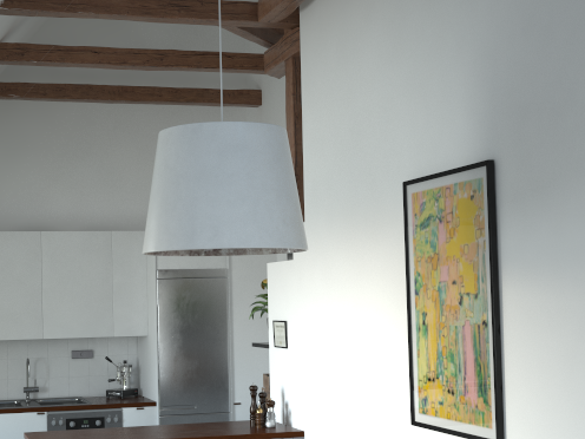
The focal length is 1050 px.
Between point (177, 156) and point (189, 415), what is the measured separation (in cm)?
486

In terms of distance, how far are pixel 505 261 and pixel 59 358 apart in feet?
18.5

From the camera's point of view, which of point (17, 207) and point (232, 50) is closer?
point (17, 207)

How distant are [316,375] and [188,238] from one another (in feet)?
8.21

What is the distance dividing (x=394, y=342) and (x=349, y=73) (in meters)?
1.55

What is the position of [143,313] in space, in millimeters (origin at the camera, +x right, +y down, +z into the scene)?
(-1281, 805, 8895)

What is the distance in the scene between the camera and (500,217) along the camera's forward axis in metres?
4.39

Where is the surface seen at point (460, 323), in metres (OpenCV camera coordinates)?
(0.73, 0.46, 4.64)

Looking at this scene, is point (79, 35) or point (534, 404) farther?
point (79, 35)

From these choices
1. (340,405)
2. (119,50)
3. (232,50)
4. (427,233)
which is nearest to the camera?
(427,233)

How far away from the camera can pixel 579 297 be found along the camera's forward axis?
3876 mm

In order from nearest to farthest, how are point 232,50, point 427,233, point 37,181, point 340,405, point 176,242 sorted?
point 176,242 < point 427,233 < point 340,405 < point 37,181 < point 232,50

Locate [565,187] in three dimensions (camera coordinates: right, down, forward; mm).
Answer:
(1005, -117, 3967)

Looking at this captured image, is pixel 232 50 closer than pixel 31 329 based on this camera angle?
No

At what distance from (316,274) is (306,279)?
0.61ft

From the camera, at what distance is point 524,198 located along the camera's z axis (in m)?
4.23

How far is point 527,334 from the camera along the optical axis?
4191 mm

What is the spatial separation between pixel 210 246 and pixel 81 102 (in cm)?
530

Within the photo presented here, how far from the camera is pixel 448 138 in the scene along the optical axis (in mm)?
4811

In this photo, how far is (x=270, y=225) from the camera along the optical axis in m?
4.13

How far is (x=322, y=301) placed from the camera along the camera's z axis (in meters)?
6.27

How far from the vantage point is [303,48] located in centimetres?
658

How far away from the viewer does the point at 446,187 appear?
4761 mm
